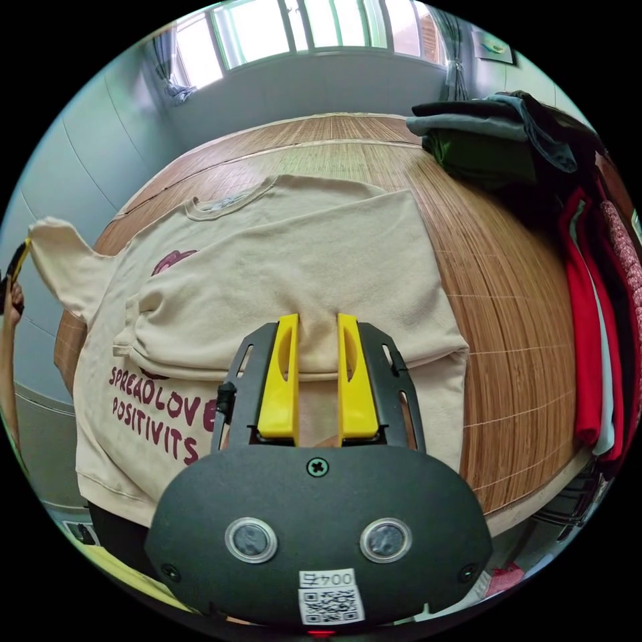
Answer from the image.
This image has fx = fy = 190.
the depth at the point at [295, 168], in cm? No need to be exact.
The depth is 39 centimetres.
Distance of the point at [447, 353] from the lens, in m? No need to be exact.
It's roughly 0.17 metres from the lens.
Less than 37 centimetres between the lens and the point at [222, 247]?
yes
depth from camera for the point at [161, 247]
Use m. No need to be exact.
Somewhere near 0.32 metres.
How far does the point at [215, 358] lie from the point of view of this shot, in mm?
Roughly 192 millimetres from the viewpoint.
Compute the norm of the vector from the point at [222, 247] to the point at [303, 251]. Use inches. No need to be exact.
My estimate is 6 inches.
